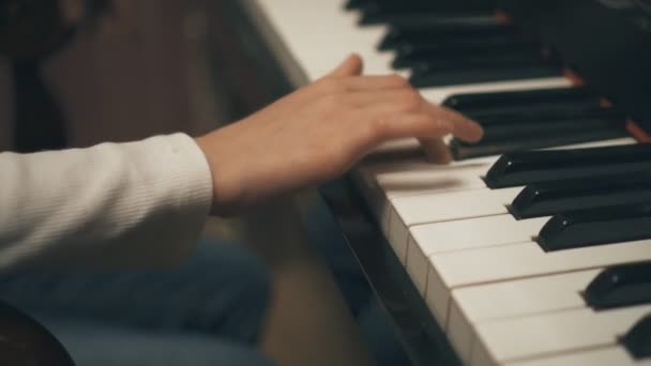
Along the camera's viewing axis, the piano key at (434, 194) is 49 cm out.
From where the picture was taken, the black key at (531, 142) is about 54 cm away.
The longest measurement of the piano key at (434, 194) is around 13 cm.
